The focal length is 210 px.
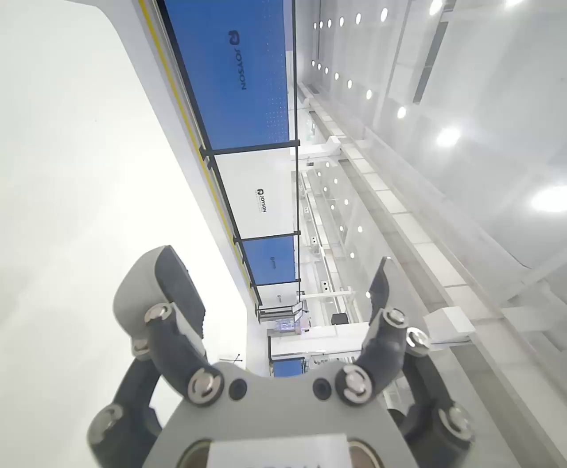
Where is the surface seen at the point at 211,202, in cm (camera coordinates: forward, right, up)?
(221.3, -74.0, 47.2)

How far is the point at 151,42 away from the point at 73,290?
6.533ft

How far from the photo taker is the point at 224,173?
207.8 cm

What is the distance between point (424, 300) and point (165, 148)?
463.3 cm

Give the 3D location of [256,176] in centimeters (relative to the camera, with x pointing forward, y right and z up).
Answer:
(208.9, -22.3, 72.2)

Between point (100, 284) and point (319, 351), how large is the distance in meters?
4.289

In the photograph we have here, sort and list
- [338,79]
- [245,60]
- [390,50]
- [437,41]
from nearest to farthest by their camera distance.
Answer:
[245,60] → [437,41] → [390,50] → [338,79]

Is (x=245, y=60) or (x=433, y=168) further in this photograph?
(x=433, y=168)

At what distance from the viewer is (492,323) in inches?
108.61

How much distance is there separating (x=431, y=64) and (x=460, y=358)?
5047mm

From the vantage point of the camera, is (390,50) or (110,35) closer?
(110,35)

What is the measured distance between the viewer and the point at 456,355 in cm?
315.6

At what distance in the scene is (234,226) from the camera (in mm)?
2540

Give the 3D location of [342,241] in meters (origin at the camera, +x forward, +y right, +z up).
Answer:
(6.548, 2.086, 0.127)

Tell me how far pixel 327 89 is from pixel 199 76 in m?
7.196

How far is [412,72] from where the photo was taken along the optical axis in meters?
3.864

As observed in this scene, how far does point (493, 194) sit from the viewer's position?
9.021 feet

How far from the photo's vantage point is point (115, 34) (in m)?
0.278

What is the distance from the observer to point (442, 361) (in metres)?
3.365

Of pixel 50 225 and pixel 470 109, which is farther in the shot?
pixel 470 109

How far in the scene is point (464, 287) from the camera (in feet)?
10.206

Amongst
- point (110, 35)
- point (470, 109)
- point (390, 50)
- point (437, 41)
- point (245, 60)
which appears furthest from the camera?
point (390, 50)

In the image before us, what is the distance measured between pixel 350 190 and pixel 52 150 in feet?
21.293
